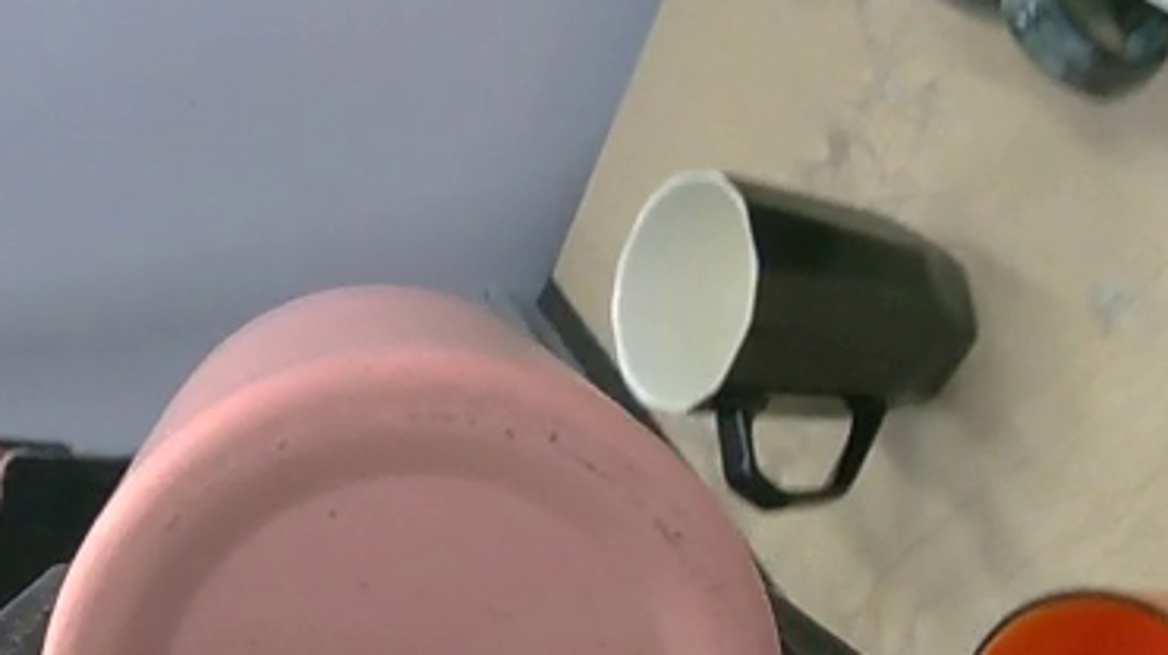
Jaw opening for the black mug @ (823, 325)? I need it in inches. 4.5 inches
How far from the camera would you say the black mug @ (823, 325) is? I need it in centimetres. 41.3 centimetres from the camera.
